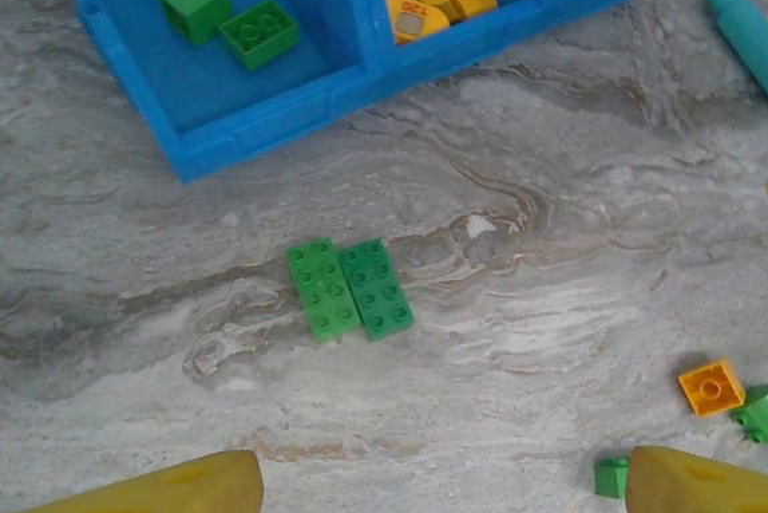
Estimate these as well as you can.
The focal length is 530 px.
Prompt: To drag the small green brick at (x=612, y=474) toward the middle of the image, which side of it do you hold, right or left?
Response: left

Prompt: Turn the image upside down: which of the orange brick at (x=709, y=386) or the small green brick at (x=612, y=474) would now appear lower?
Response: the orange brick

